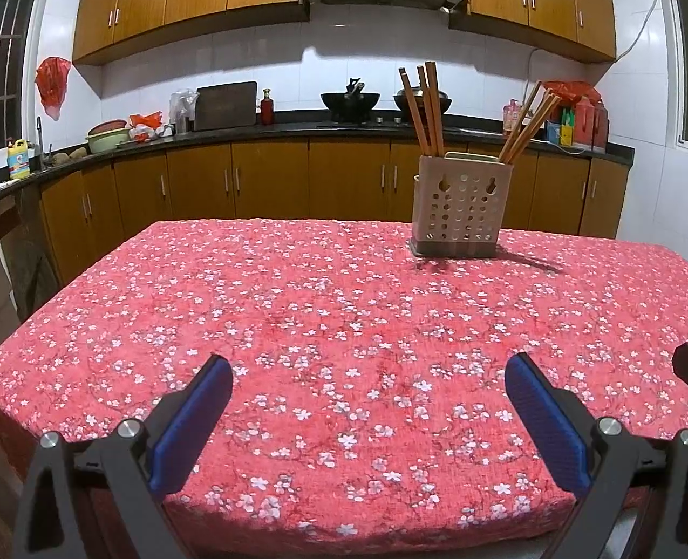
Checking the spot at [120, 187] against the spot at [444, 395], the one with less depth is the spot at [444, 395].
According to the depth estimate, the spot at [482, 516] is 5.6 in from the camera.
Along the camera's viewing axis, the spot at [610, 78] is 54.0 in out.
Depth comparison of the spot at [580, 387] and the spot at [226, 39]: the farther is the spot at [226, 39].
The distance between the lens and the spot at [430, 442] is 7.7 in.
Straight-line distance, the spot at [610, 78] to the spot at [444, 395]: 98.4 in.
